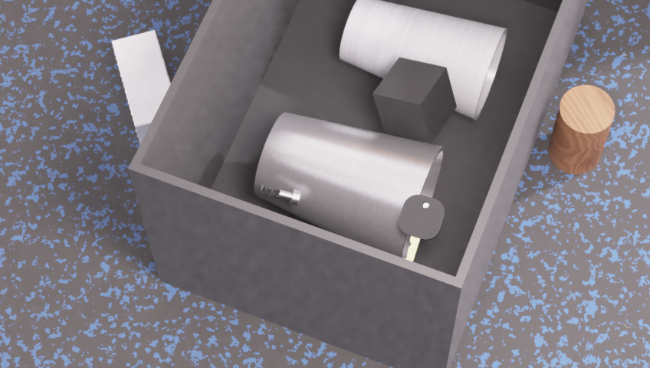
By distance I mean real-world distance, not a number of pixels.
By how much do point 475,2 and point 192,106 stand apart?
0.272 meters

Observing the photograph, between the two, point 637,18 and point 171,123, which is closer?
point 171,123

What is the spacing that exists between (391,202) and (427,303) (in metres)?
0.104

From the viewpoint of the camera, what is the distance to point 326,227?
989 millimetres

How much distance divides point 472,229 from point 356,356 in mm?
119

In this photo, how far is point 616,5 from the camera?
3.641 feet

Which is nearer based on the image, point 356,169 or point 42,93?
point 356,169

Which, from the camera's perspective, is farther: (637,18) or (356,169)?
(637,18)

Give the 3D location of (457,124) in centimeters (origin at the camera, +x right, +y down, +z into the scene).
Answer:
(9.3, -4.1, 106.6)

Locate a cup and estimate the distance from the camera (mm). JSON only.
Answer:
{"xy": [428, 43], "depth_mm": 1024}

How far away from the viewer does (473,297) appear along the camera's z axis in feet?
3.201

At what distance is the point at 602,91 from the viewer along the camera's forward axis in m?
1.010

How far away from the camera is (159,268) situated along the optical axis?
998 mm

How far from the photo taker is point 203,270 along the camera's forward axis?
968 millimetres

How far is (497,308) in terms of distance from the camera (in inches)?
39.74

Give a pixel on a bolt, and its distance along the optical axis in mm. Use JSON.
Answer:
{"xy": [283, 194], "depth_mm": 971}

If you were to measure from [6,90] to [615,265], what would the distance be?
44.2 centimetres

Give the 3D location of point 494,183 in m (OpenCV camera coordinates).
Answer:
(0.096, 0.000, 0.861)

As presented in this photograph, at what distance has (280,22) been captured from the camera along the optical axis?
1077 mm
